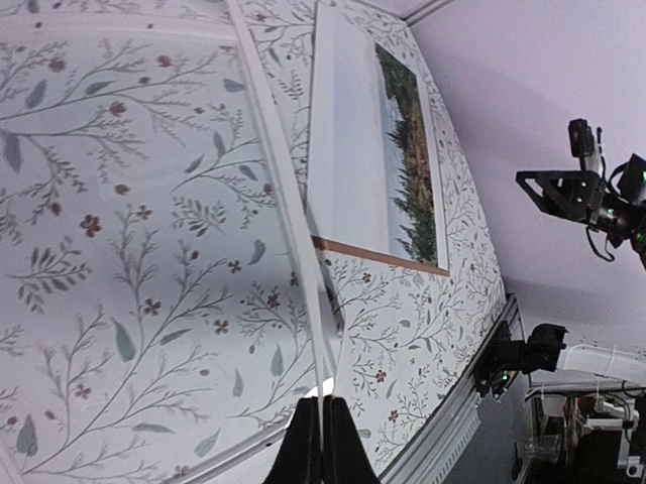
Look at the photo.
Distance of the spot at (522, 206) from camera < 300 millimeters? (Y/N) N
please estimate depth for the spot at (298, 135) 380 millimeters
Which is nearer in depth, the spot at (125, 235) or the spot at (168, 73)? The spot at (125, 235)
